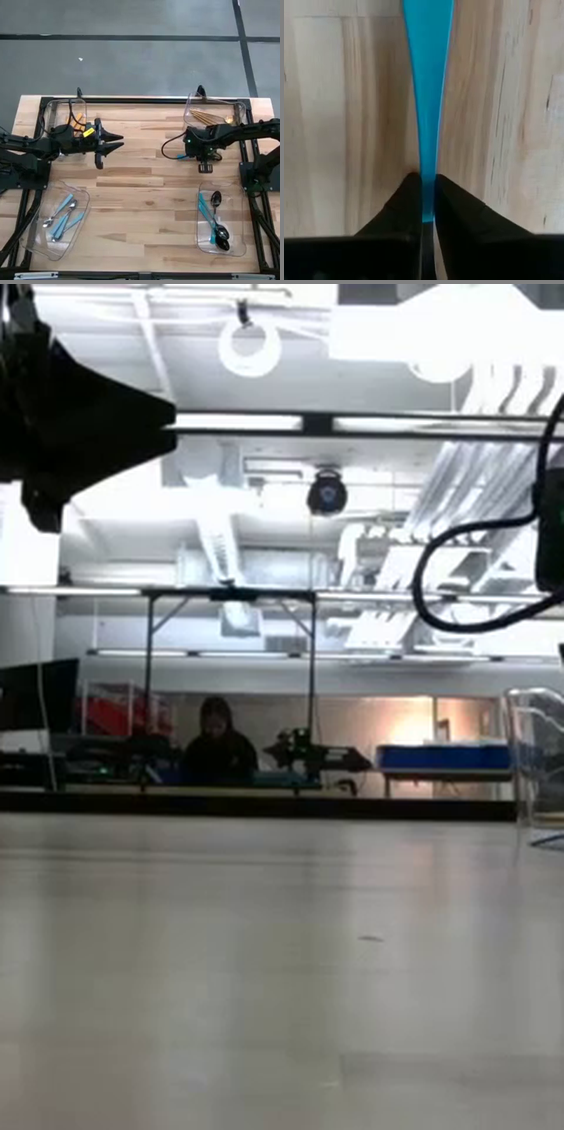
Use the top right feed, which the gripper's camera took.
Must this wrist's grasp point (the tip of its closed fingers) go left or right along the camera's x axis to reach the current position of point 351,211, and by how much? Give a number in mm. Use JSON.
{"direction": "left", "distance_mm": 32}

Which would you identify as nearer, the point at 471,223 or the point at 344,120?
the point at 471,223

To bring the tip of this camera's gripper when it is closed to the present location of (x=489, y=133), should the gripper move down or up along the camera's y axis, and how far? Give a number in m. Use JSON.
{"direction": "up", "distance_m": 0.021}

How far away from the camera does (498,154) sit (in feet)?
0.322

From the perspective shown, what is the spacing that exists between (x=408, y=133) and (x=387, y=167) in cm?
1.5

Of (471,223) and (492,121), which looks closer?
(471,223)

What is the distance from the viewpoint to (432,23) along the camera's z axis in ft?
0.253

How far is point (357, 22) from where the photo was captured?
0.078 m

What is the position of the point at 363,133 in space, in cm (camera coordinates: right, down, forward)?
(-2.2, -0.2, 8.9)

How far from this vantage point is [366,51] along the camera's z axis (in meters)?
0.081

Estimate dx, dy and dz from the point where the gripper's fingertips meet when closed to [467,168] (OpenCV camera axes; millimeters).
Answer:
(13, -7, -11)

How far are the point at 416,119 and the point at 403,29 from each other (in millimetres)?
30

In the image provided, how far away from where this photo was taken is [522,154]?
10.0 centimetres

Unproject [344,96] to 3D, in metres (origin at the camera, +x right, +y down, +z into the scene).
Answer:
(-0.027, -0.015, 0.084)

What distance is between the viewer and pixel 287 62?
0.256ft

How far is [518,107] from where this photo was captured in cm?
9.4

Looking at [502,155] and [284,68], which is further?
[502,155]

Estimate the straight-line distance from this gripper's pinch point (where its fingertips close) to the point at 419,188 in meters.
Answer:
0.023

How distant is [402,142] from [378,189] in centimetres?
2.1

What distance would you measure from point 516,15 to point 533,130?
41 millimetres

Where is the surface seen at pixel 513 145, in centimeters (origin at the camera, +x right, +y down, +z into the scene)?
(3.4, 0.2, 9.8)

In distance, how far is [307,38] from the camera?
0.077m

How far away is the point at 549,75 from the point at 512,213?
2.24 inches

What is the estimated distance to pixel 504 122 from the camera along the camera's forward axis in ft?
0.311

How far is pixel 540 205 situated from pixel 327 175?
87 millimetres
